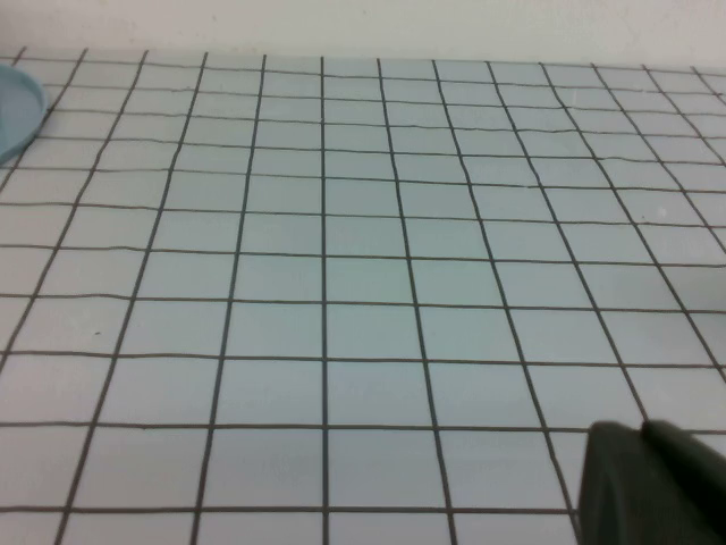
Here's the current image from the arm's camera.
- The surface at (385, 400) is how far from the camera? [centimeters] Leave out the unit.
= 28.3
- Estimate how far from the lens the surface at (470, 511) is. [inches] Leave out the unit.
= 9.8
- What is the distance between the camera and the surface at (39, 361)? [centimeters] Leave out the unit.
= 28.2
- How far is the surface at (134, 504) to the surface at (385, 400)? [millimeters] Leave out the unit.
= 103
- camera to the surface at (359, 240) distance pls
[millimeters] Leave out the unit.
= 361
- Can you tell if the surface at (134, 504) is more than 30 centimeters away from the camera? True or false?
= False.
